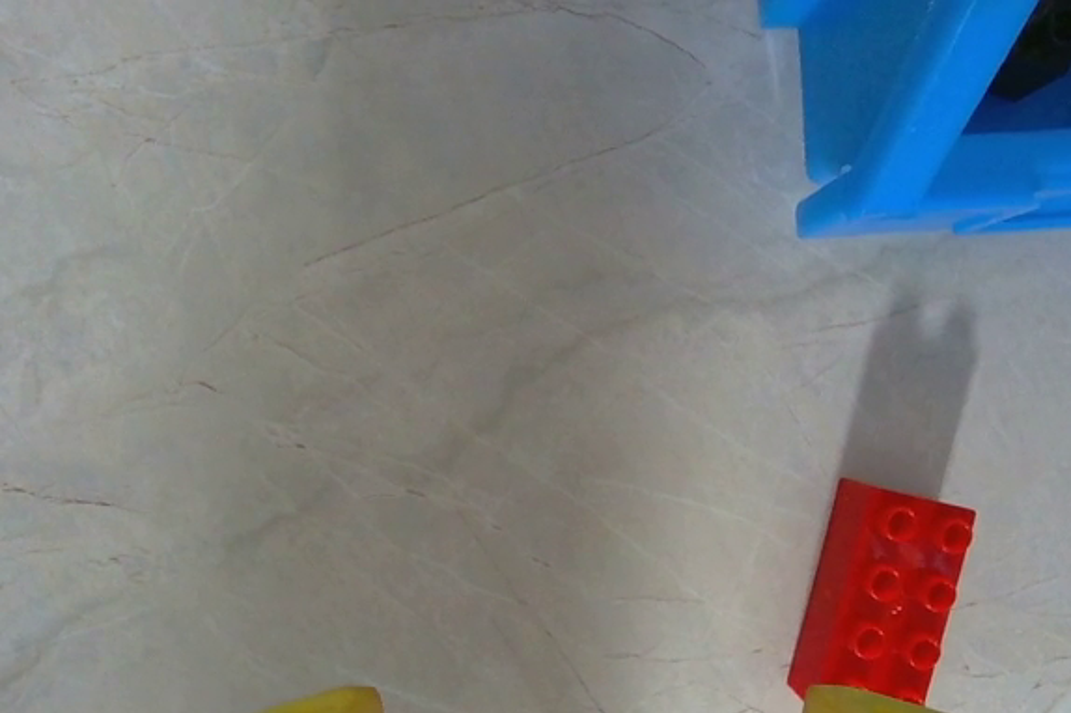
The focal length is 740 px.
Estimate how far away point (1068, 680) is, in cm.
22.5
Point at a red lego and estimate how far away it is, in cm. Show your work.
Pixel: (881, 588)
Edges: (813, 584), (946, 619)
Span in pixels = √((946 - 813)² + (619 - 584)²) = 138 px
Real span ≈ 3.5 cm
Distance from the camera = focal length · real span / span in pixels = 740 · 3.5 / 138 = 18.8 cm
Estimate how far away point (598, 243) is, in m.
0.197
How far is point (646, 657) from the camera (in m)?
0.209
